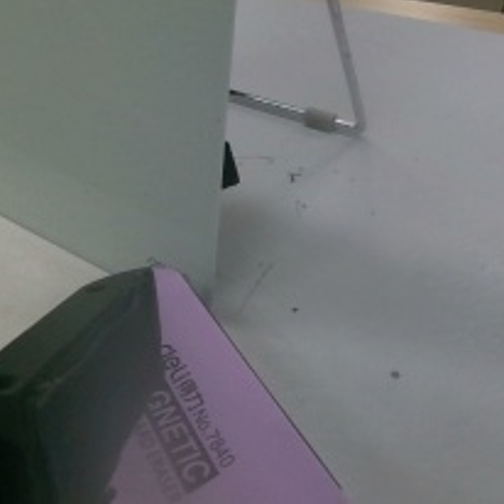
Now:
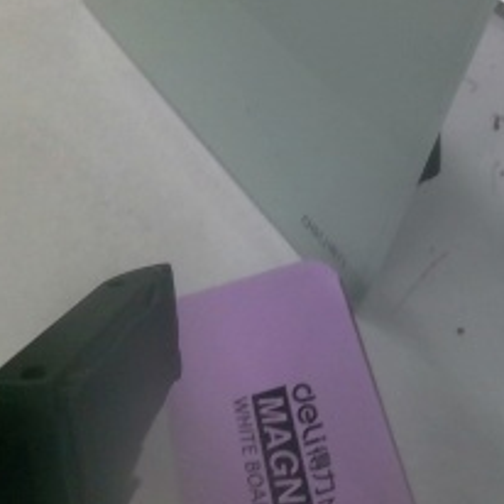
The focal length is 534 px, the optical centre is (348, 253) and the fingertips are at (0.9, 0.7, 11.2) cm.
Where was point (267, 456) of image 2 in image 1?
[160, 432]
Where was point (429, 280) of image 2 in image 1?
[263, 284]
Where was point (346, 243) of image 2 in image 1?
[185, 264]
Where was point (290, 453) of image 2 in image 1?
[178, 423]
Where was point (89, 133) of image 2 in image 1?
out of view
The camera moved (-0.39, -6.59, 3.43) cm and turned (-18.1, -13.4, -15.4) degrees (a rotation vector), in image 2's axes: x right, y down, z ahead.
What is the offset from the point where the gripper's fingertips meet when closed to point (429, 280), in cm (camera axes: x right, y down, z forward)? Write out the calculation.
Match in image 1: (263, 284)
Lens distortion: small
Corrected for the turn = (263, 284) rotated by (18.1, 13.4, 15.4) degrees = (405, 106)
Disparity in y = 106 - 280 = -174 px
Pixels from centre = 106 - 253 = -147 px
Depth = (focal length · move down - pixels from centre · move ahead) / disparity = (534 · (-6.59) - (-147) · 3.43) / (-174) = (-3519.06 - (-504.21)) / (-174) = -3014.85 / (-174) = 17.3 cm
Right of the camera = (x - centre x) · depth / focal length = (429 - 348) · 17.3 / 534 = 2.6 cm
Down from the camera = (y - centre y) · depth / focal length = (280 - 253) · 17.3 / 534 = 0.9 cm
Offset = (right, down, depth) - fingertips = (2.6, 0.9, 17.3) - (0.9, 0.7, 11.2) = (1.7, 0.2, 6.1) cm
If I closed now, would that point be between the fingertips? no
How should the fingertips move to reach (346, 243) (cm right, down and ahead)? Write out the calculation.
Match in image 1: (185, 264)
Lens distortion: small
Corrected for the turn = (185, 264) rotated by (18.1, 13.4, 15.4) degrees = (335, 67)
Disparity in y = 67 - 243 = -176 px
Pixels from centre = 67 - 253 = -186 px
Depth = (focal length · move down - pixels from centre · move ahead) / disparity = (534 · (-6.59) - (-186) · 3.43) / (-176) = (-3519.06 - (-637.98)) / (-176) = -2881.08 / (-176) = 16.4 cm
Right of the camera = (x - centre x) · depth / focal length = (346 - 348) · 16.4 / 534 = -0.1 cm
Down from the camera = (y - centre y) · depth / focal length = (243 - 253) · 16.4 / 534 = -0.3 cm
Offset = (right, down, depth) - fingertips = (-0.1, -0.3, 16.4) - (0.9, 0.7, 11.2) = (-1.0, -1.0, 5.2) cm
If I closed now, would that point be between the fingertips? no
